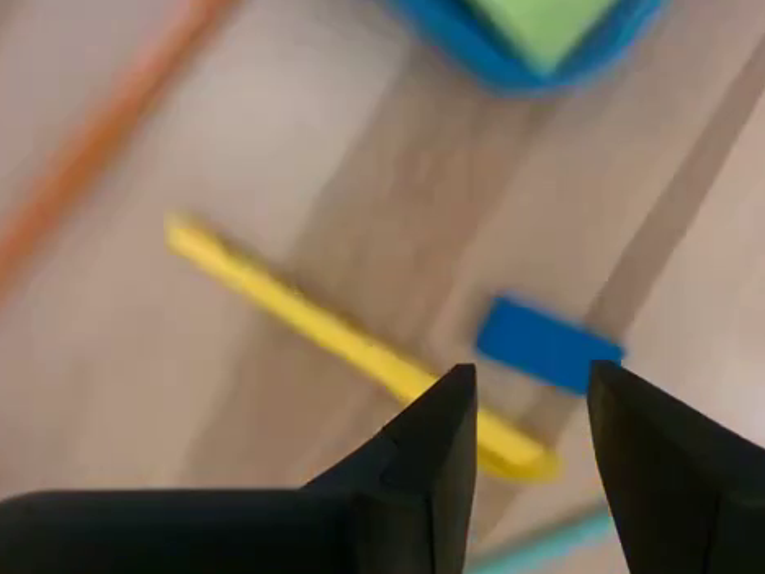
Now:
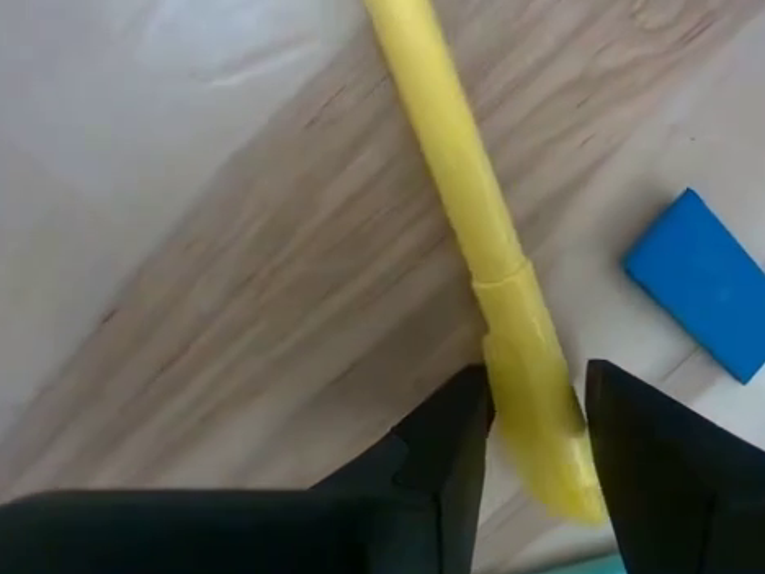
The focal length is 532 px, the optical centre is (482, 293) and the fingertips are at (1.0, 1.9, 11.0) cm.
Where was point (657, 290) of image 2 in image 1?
[502, 357]
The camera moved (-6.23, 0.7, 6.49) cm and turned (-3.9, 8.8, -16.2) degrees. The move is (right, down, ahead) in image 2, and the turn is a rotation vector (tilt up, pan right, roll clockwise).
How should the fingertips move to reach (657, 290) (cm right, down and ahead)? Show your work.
Match in image 1: (502, 357)
Lens distortion: small
Without the rotation = (502, 357) rotated by (3.9, -8.8, 16.2) degrees = (408, 313)
Parallax in x = 408 - 657 = -249 px
Pixels from centre = 408 - 482 = -74 px
Depth = (focal length * move right - pixels from centre * move ahead) / parallax = (532 * (-6.23) - (-74) * 6.49) / (-249) = (-3314.36 - (-480.26)) / (-249) = -2834.1 / (-249) = 11.4 cm
Right of the camera = (x - centre x) * depth / focal length = (657 - 482) * 11.4 / 532 = 3.8 cm
Down from the camera = (y - centre y) * depth / focal length = (290 - 293) * 11.4 / 532 = -0.1 cm
From the fingertips = (right, down, depth) - fingertips = (3.8, -0.1, 11.4) - (1.0, 1.9, 11.0) = (2.8, -2.0, 0.4) cm
Between the fingers? maybe
